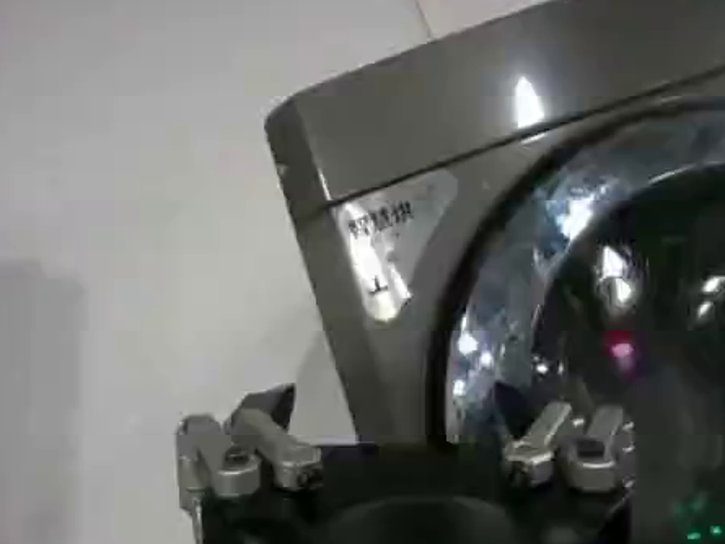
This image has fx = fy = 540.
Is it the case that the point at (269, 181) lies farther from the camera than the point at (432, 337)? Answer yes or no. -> yes
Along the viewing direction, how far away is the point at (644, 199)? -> about 19.5 inches
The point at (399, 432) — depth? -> about 19.1 inches
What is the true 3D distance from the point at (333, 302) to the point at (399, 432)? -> about 5.4 inches
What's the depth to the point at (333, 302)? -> about 20.7 inches
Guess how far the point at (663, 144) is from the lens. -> about 19.5 inches
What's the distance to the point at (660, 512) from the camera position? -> about 19.2 inches
